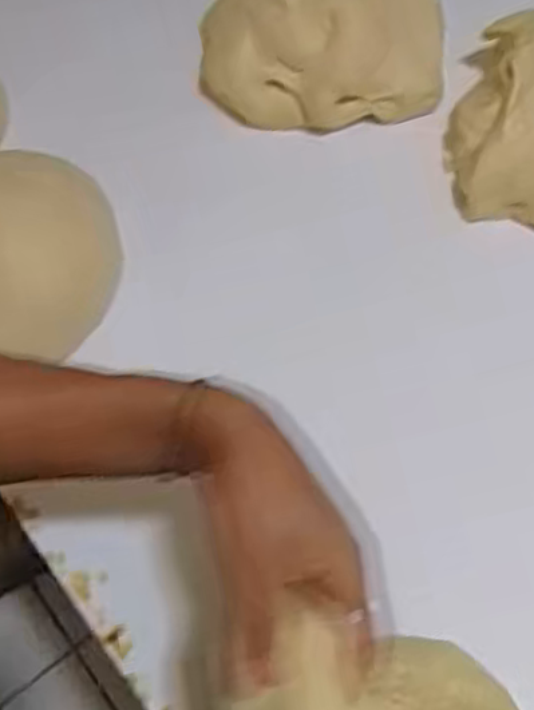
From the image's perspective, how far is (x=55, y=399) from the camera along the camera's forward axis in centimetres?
40.2

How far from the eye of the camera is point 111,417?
1.312 ft

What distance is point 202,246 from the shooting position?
1.18 metres

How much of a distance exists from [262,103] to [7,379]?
1.226ft

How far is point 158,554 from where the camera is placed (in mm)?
563

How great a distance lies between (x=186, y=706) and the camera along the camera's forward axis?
0.52 meters

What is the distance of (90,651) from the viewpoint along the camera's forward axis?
4.275 ft

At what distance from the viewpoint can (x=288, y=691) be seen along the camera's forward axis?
360 millimetres

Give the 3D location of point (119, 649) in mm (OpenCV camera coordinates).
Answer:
(-87, 176, 539)

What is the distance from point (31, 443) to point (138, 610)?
0.19m

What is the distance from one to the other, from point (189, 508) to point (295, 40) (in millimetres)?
355

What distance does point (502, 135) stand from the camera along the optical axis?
62.7 centimetres

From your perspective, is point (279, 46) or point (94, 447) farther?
point (279, 46)

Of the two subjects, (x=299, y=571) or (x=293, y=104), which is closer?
(x=299, y=571)

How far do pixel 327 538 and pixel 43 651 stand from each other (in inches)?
41.44

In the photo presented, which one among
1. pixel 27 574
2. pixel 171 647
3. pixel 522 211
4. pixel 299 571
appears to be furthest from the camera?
pixel 27 574

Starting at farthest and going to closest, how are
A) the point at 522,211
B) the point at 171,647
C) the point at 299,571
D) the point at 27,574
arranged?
the point at 27,574, the point at 522,211, the point at 171,647, the point at 299,571

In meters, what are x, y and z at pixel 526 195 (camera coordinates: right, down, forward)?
(0.189, -0.115, 0.634)

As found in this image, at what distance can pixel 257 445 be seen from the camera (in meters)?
0.39

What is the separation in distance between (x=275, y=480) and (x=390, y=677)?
0.16 m

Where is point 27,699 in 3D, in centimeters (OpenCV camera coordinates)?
(-33.6, 48.8, 128.9)

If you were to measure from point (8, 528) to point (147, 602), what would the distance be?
894 millimetres

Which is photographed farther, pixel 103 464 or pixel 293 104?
pixel 293 104
